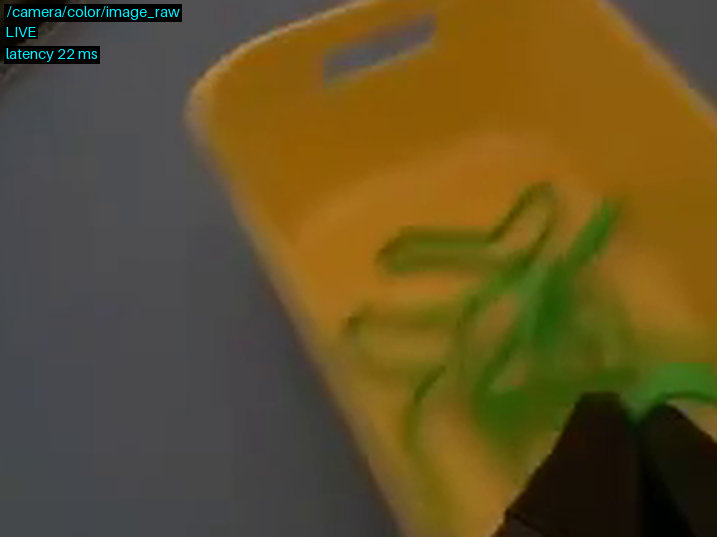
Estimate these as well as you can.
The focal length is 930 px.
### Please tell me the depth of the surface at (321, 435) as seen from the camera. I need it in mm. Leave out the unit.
332

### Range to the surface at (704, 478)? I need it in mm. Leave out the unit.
79

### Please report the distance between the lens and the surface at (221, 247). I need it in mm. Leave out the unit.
391

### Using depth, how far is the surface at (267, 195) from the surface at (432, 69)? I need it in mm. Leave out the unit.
80

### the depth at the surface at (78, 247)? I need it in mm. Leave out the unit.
403

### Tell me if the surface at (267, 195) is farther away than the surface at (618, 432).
Yep.

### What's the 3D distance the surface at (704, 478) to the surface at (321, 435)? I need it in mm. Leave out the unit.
260

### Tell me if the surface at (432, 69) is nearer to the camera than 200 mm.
Nope.

